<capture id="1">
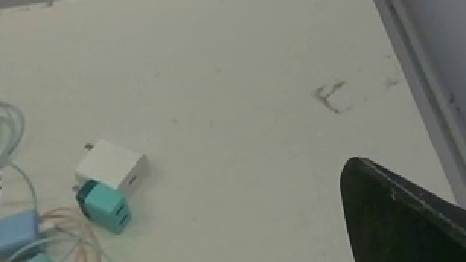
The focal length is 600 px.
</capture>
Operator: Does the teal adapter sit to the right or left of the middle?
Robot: left
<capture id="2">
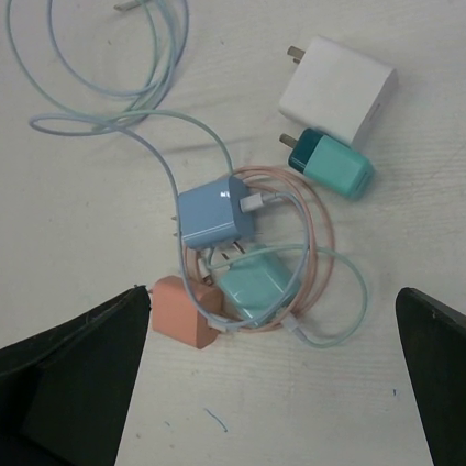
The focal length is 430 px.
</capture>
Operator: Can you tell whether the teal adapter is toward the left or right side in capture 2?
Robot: right
